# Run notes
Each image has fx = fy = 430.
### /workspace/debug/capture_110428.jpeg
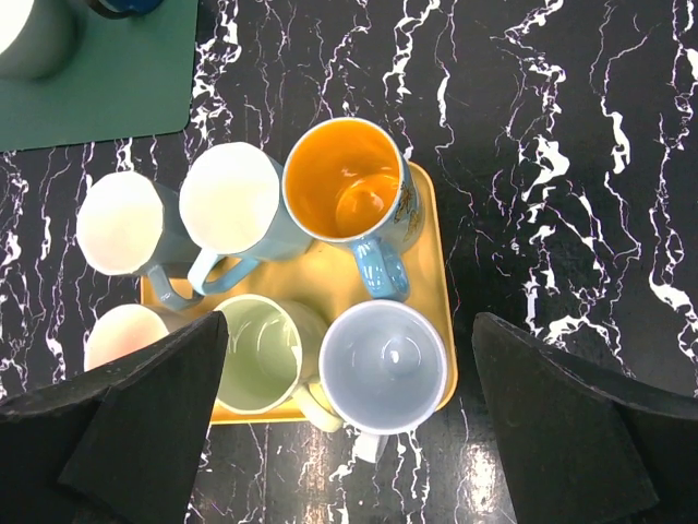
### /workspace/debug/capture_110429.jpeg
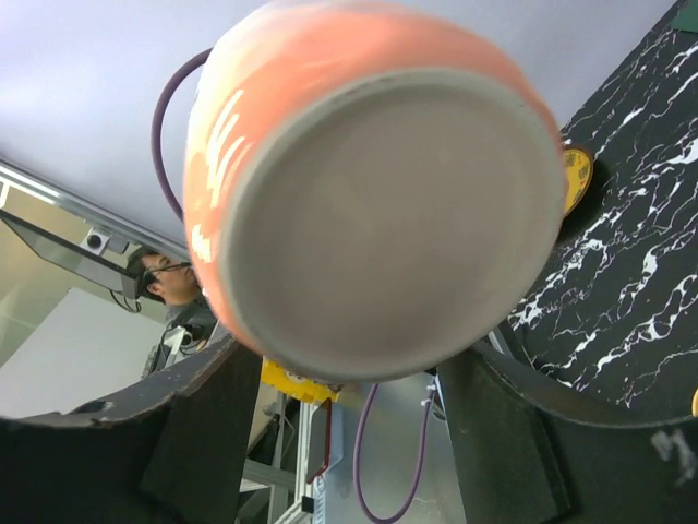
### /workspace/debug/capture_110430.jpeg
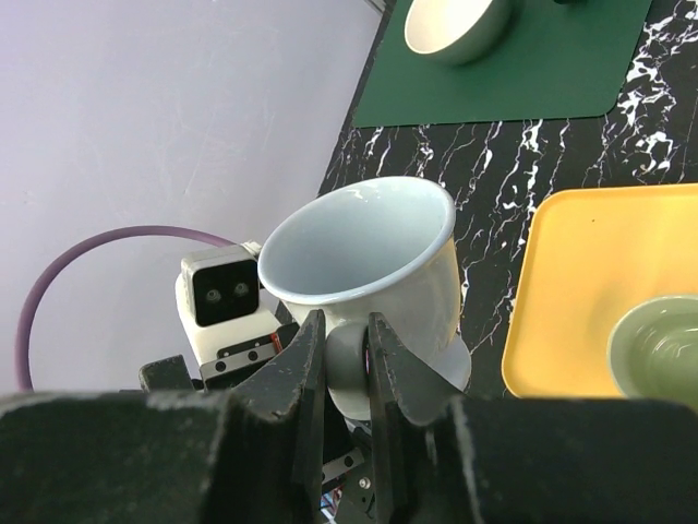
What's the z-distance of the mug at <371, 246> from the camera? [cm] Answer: Maybe 19.9 cm.
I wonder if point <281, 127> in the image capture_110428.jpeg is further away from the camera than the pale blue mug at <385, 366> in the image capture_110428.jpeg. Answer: yep
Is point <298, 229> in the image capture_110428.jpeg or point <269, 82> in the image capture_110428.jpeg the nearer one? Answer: Point <298, 229> in the image capture_110428.jpeg.
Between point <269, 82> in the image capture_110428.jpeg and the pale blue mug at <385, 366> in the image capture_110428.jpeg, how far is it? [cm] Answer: The distance is about 31.1 cm.
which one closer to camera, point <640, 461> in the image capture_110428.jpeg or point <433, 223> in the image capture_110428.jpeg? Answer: Pretty sure it's point <640, 461> in the image capture_110428.jpeg.
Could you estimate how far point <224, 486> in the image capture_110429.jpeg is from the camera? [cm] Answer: 10.4 cm.
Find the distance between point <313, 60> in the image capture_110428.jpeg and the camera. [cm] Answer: 43.3 cm from the camera.
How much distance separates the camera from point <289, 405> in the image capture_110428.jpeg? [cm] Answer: 39.0 cm, roughly.
